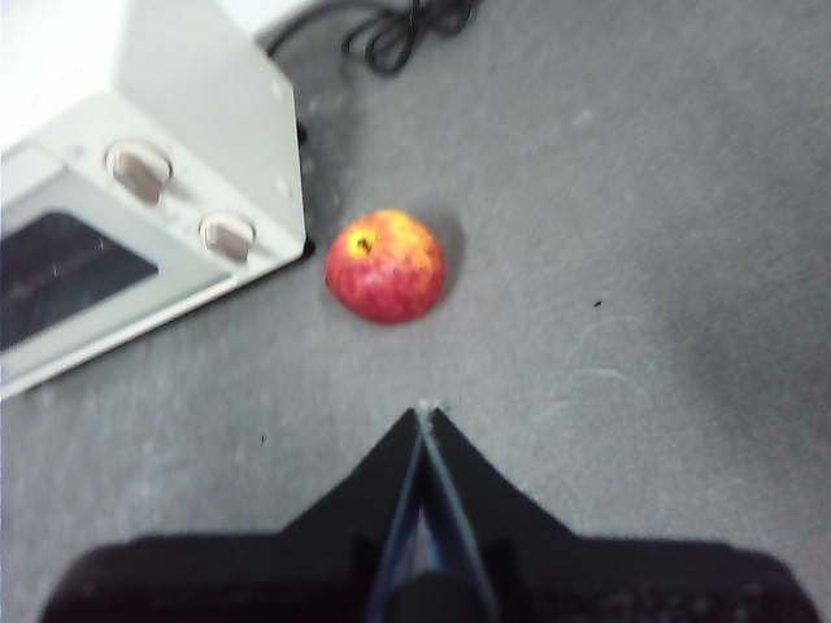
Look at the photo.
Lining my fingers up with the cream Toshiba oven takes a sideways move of 162mm to the left.
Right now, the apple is 238mm from the gripper tips.
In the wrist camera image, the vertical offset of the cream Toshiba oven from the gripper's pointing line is 25mm up.
